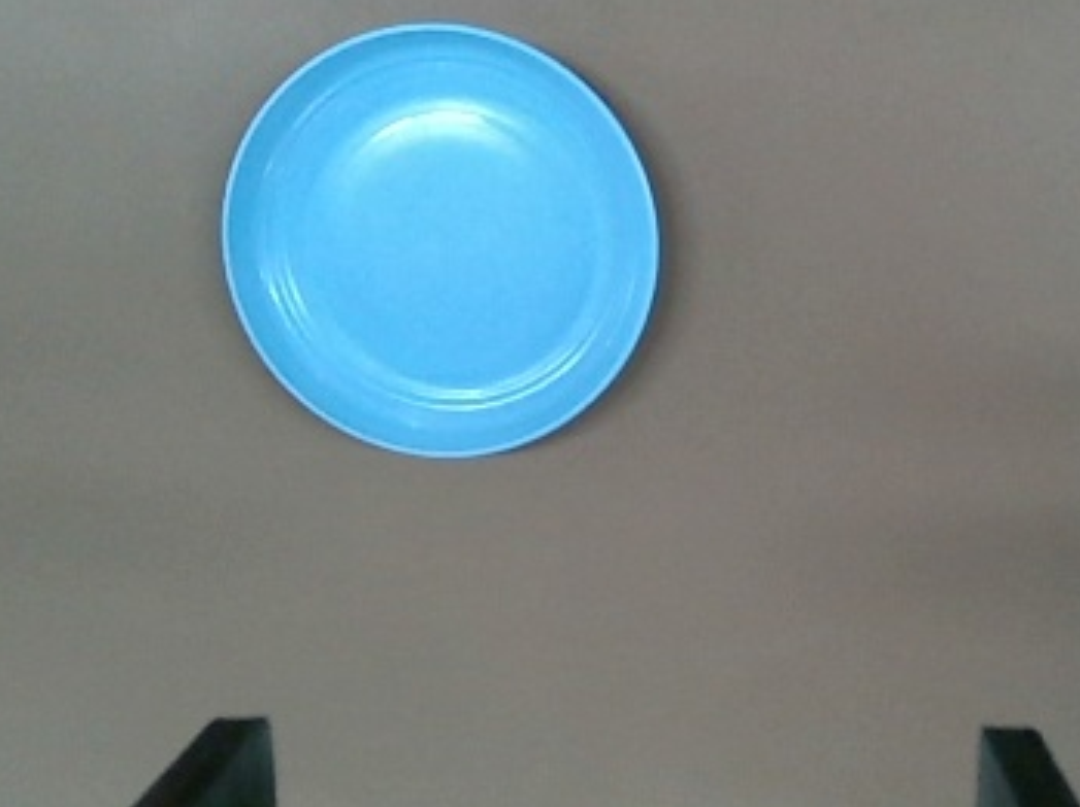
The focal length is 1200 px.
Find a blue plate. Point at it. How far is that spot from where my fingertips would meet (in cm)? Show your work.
Where the fingertips would meet: pixel (637, 756), depth ≈ 16.4 cm
Blue plate: pixel (437, 221), depth ≈ 55.8 cm
Forward = object depth − fingertip depth = 55.8 − 16.4 = 39.4 cm
Right of the fingertips ≈ -11.9 cm
Down from the fingertips ≈ -10.6 cm
Distance = √(forward² + right² + down²) = √(39.4² + (-11.9)² + (-10.6)²) = 42.5 cm
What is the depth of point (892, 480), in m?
0.585
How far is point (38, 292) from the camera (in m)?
0.570
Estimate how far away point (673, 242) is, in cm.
56.4
